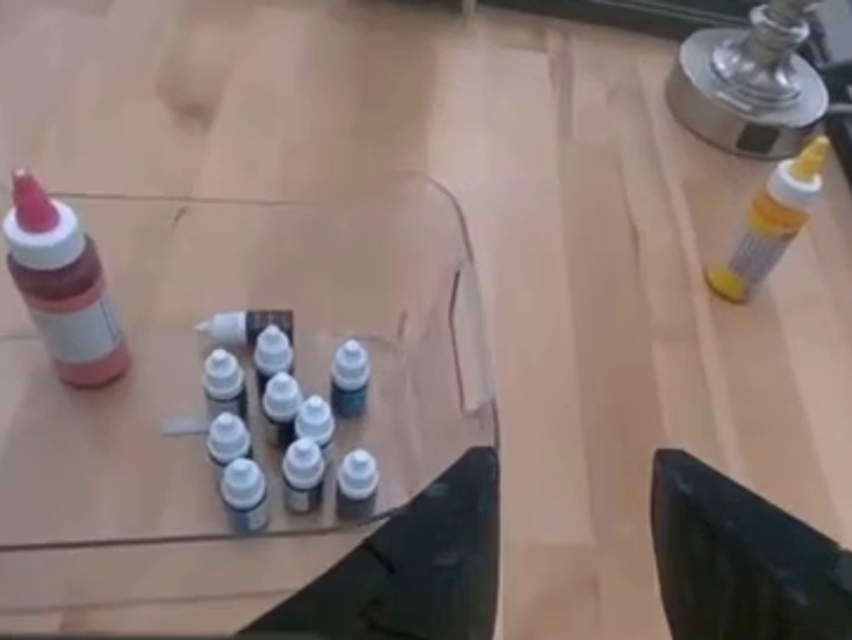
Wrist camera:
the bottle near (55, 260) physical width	33 mm
